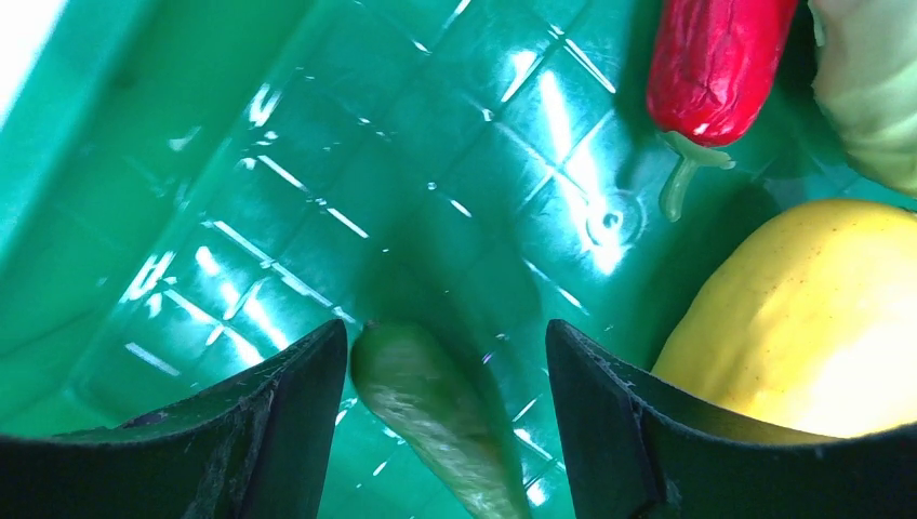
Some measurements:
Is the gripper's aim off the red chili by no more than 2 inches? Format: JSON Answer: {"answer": false}
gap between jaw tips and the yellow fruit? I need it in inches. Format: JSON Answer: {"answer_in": 3.6}
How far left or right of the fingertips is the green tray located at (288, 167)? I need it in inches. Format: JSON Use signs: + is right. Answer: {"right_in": -1.9}
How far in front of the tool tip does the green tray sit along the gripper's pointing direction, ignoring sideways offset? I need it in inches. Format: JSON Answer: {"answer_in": 1.4}
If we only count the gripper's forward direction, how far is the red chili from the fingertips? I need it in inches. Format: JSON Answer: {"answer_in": 1.2}
